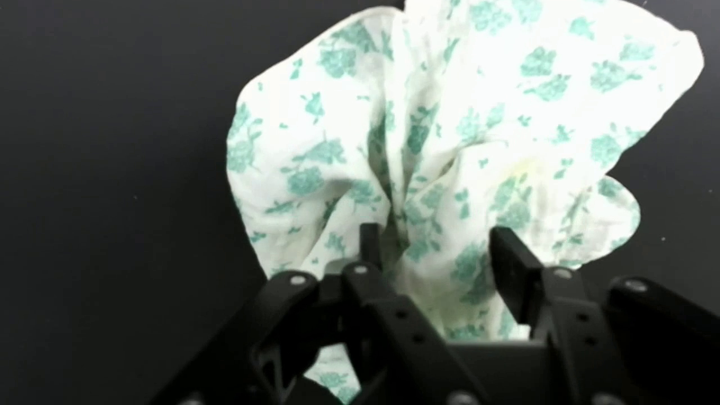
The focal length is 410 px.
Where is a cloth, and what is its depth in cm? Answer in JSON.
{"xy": [443, 124], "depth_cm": 14.7}
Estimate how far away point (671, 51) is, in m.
0.156
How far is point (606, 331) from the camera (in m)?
0.093
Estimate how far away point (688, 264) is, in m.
0.221
